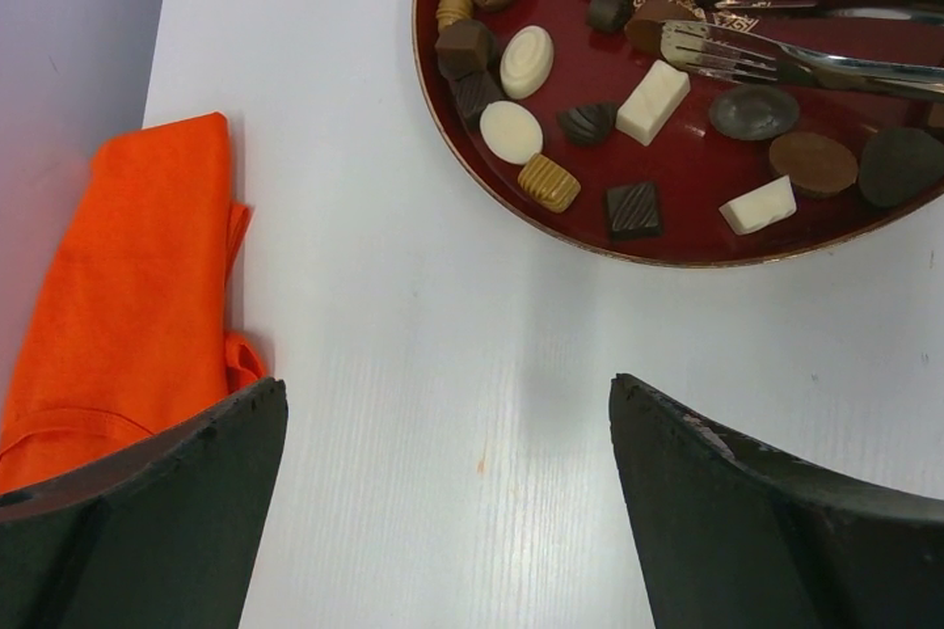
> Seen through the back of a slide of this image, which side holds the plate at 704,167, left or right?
left
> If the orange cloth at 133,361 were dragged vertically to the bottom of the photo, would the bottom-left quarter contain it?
yes
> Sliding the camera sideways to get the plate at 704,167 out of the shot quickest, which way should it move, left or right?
left
